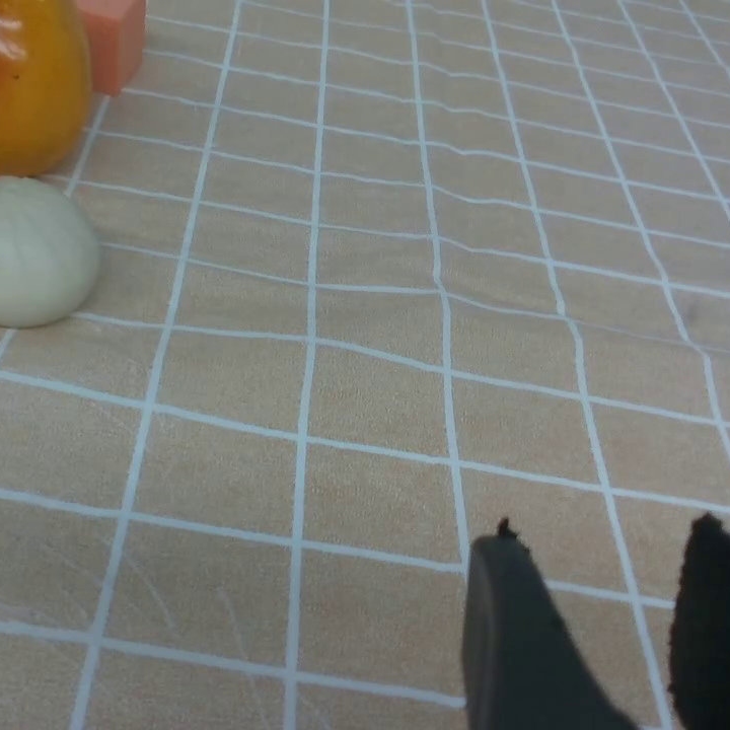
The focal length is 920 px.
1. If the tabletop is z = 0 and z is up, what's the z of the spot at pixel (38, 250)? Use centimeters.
2.9 cm.
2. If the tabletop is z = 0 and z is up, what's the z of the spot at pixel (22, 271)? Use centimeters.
2.5 cm.
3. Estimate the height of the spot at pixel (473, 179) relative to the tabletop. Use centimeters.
0.0 cm.
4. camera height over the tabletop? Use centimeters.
20.5 cm.
